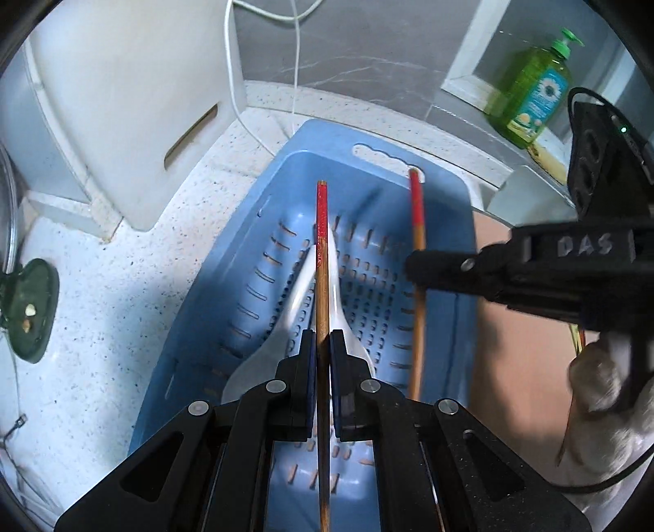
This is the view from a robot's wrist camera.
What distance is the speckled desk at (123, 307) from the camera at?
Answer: 0.183 meters from the camera.
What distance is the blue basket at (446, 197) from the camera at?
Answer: 0.204 meters from the camera.
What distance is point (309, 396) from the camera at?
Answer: 0.078 meters from the camera.
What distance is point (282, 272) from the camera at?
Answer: 0.224 meters from the camera.
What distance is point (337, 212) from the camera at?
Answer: 0.243 meters from the camera.
